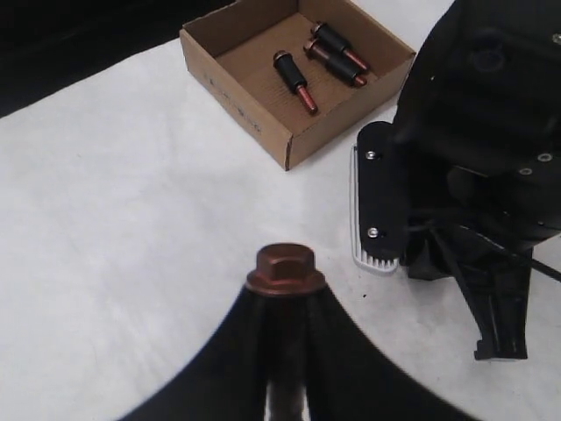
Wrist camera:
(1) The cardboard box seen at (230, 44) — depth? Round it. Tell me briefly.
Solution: The estimated depth of the cardboard box seen at (230, 44) from the camera is 44 centimetres.
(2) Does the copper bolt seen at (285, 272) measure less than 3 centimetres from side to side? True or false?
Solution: True.
